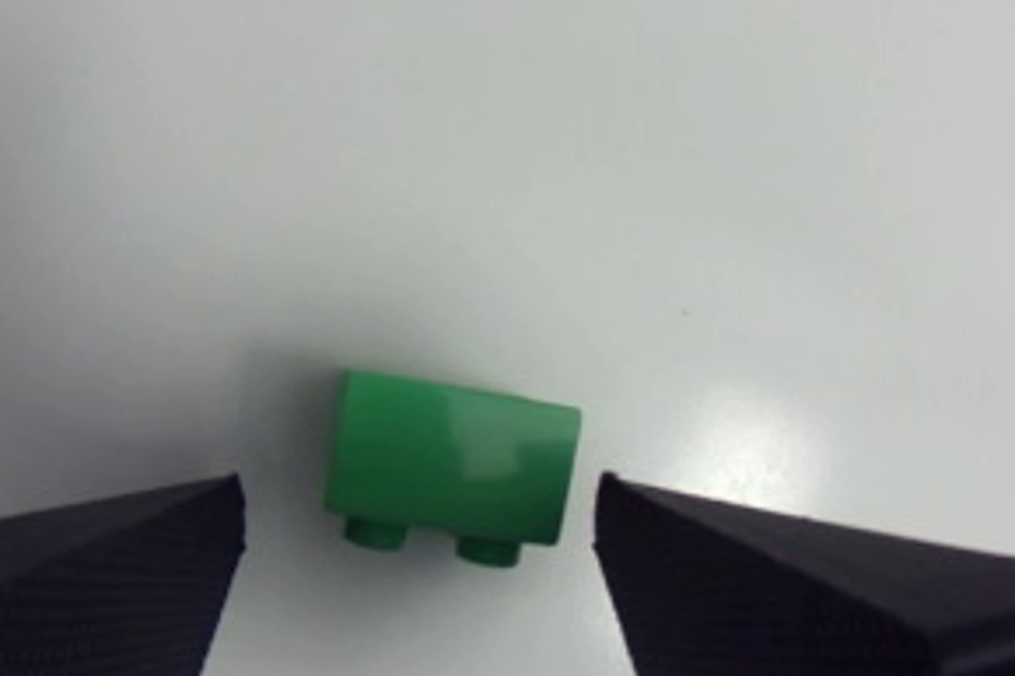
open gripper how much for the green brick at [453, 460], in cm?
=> 1.9
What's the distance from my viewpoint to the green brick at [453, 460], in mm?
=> 101
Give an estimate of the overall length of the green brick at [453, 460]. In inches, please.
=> 1.3
